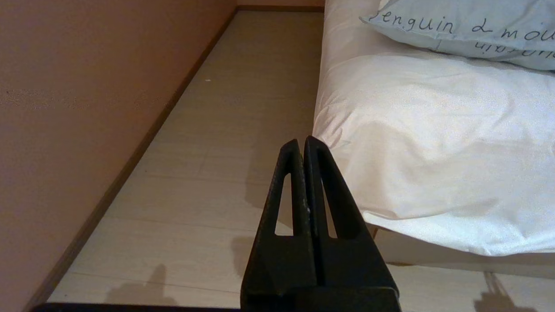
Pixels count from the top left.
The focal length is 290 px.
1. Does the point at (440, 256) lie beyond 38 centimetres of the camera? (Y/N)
Y
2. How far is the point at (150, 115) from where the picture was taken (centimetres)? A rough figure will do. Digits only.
123
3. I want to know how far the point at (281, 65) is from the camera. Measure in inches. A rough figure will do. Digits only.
65
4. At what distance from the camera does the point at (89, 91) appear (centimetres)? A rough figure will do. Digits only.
89
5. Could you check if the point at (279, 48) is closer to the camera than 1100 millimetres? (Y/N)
N
